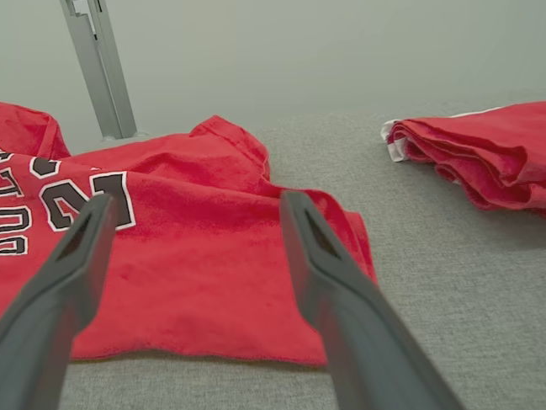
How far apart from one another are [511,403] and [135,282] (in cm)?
19.0

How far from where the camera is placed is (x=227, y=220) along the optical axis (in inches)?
10.97

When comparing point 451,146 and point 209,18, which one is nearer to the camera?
point 451,146

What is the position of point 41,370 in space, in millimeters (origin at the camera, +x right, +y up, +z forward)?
(-36, -27, 61)

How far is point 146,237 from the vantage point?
282 millimetres

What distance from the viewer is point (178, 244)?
270 mm

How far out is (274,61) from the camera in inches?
28.57

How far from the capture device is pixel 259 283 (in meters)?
0.243

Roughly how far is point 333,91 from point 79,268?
2.431 ft

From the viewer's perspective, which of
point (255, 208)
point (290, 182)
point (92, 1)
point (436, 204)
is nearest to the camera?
point (255, 208)

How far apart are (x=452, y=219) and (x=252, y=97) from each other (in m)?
0.522

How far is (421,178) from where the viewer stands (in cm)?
34.3

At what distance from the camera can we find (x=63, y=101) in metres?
0.714

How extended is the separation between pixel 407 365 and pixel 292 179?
0.280 metres

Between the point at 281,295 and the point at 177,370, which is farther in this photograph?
the point at 281,295

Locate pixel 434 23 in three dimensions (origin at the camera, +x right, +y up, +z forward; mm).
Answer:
(262, 300, 725)

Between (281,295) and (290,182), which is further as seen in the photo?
(290,182)

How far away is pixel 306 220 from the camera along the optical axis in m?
0.101

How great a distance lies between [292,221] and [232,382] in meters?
0.138

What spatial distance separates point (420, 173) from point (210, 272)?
0.623 ft

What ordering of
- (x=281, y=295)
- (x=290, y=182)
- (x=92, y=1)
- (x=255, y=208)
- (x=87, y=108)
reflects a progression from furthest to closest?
(x=87, y=108) → (x=92, y=1) → (x=290, y=182) → (x=255, y=208) → (x=281, y=295)

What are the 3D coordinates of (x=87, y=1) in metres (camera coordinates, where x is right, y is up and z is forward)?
(-0.305, 0.341, 0.623)

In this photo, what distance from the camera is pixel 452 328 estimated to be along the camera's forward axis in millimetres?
236
